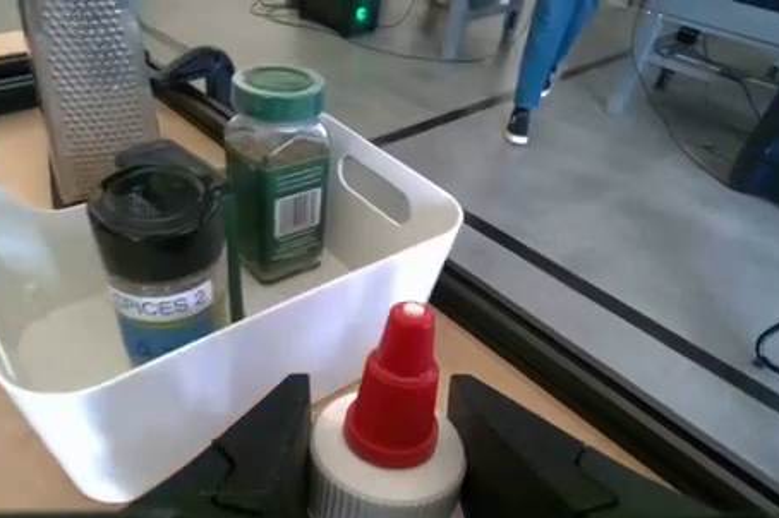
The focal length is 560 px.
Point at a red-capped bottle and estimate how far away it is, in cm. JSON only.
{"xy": [385, 450], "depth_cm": 8.7}
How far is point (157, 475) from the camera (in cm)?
21.8
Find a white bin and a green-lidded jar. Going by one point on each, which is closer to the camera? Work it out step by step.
White bin: at (129, 403), depth ≈ 17.6 cm
Green-lidded jar: at (278, 168), depth ≈ 27.2 cm
Comparison: 17.6 < 27.2
Answer: white bin
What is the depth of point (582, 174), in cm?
224.4
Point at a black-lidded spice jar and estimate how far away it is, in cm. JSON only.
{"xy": [157, 240], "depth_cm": 17.6}
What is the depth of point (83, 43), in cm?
29.6
